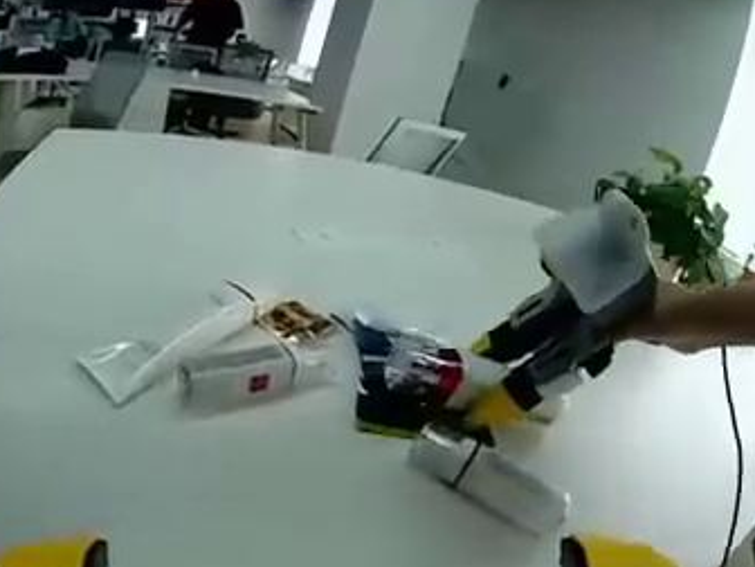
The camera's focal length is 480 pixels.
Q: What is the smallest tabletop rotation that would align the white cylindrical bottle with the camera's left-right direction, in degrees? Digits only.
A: 30
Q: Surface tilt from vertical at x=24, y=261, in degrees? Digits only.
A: 90
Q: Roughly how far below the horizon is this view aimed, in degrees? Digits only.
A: 24
